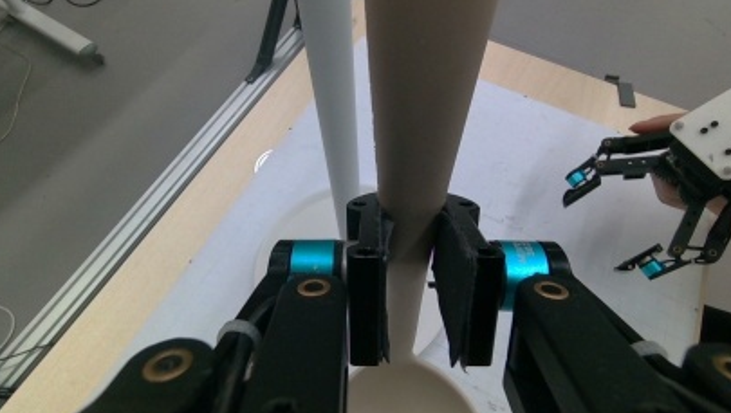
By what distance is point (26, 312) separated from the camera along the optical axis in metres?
1.01

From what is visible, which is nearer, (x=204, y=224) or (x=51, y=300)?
(x=204, y=224)

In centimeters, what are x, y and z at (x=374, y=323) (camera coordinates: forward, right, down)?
(7.9, 0.2, 2.4)

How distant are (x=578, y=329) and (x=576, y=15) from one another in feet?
5.65

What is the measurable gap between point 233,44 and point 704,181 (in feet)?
4.82

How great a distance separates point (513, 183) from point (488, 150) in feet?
0.17

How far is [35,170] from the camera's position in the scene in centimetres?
119.3

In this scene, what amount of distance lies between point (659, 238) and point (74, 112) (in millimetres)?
1580

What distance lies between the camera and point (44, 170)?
3.914ft

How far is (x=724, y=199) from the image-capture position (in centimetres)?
30.7

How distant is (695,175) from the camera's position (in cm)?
31.2

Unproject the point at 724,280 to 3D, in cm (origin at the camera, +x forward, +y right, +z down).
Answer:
(109.2, 102.8, 21.2)

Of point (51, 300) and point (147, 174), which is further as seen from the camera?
point (147, 174)

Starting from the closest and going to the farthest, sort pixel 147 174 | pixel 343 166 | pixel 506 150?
pixel 343 166
pixel 506 150
pixel 147 174

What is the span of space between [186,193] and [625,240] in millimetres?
518

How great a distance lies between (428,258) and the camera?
125 millimetres

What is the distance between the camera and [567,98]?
1.804 feet

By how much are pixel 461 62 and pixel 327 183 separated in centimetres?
40.9

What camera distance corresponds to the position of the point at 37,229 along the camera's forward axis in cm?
110.9

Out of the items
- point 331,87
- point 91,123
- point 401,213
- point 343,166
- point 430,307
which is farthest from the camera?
point 91,123

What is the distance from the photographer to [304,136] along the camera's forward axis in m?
0.50

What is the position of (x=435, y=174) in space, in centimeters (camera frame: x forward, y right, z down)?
(8.6, 1.6, -0.7)

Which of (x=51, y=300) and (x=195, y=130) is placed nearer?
(x=51, y=300)
